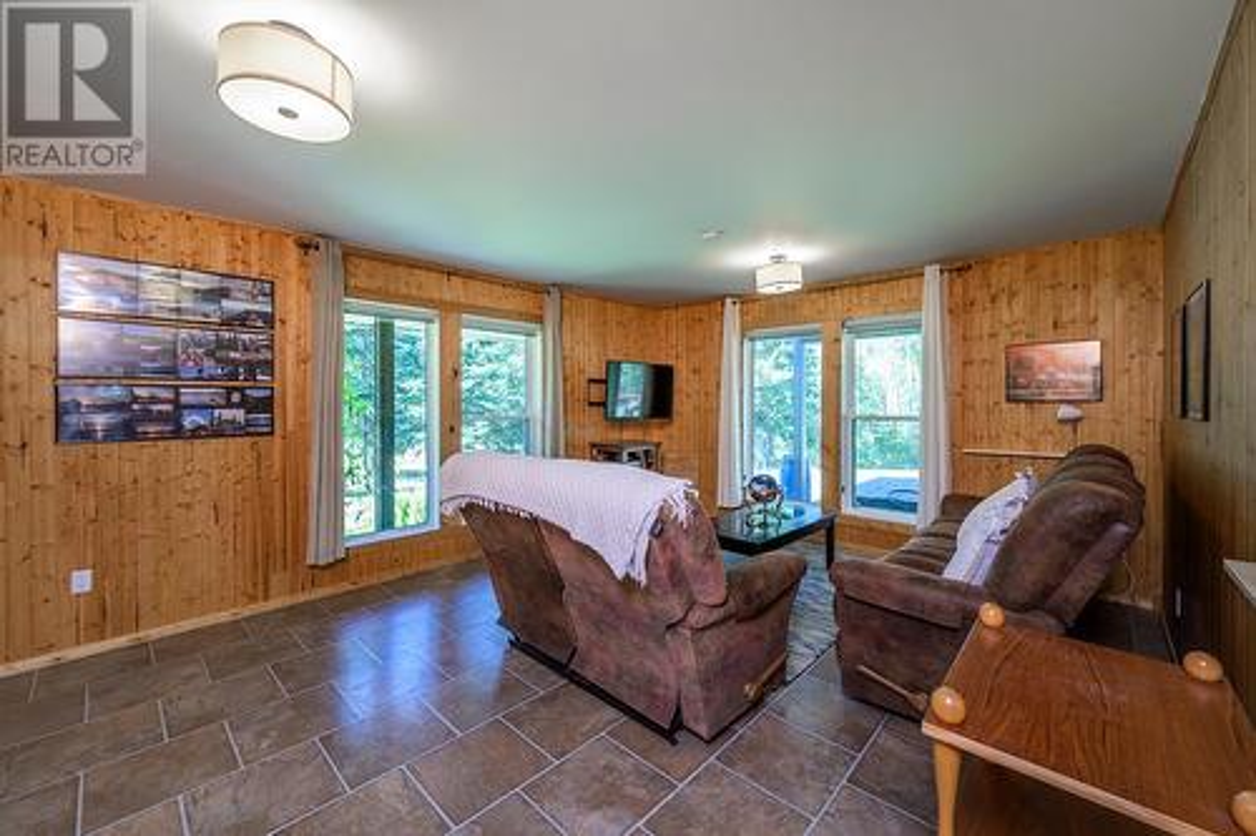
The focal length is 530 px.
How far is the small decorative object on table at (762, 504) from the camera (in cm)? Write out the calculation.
Opposite edges: (763, 473), (763, 528)
Physical size ~ 38.5 cm
Apparent size = 528 - 473 = 55 px
Depth = focal length * physical size / apparent size = 530 * 38.5 / 55 = 371.0 cm
